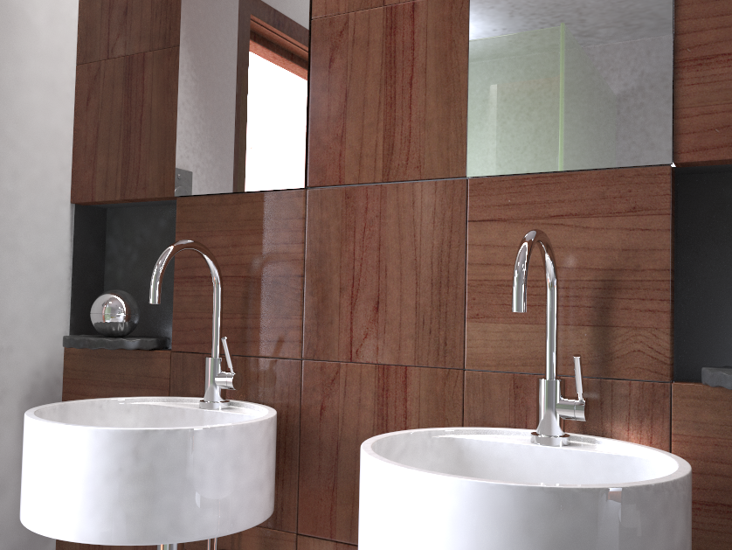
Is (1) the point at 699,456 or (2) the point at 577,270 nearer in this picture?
(1) the point at 699,456

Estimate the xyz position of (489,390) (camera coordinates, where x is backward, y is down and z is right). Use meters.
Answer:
(-1.26, 0.19, 0.20)

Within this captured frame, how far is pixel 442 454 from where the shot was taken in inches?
46.9

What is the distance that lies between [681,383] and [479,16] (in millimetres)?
665

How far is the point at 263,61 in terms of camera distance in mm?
1497

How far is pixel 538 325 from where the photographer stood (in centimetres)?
123

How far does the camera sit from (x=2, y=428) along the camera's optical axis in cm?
158

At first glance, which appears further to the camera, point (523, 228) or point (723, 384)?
point (523, 228)

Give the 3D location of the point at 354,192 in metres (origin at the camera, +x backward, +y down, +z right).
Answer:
(-1.39, -0.15, -0.02)

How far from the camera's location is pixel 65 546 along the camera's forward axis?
1684 mm

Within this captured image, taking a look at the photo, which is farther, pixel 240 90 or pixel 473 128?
pixel 240 90

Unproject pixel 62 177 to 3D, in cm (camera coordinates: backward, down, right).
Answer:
(-171, -22, -68)

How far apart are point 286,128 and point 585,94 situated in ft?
1.81

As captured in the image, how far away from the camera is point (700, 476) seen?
1.11 meters

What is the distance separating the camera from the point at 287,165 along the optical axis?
146 centimetres

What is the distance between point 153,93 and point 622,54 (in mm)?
953

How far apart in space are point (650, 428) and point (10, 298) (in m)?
1.25

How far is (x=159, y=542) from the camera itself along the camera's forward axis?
111 centimetres

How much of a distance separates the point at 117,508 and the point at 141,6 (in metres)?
1.08

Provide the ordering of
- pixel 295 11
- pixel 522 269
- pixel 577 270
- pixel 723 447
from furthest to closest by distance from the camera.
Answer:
pixel 295 11 → pixel 577 270 → pixel 723 447 → pixel 522 269

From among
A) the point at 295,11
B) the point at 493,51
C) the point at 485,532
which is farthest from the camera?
the point at 295,11

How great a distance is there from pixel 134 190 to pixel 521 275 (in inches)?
37.7

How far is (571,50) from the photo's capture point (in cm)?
122
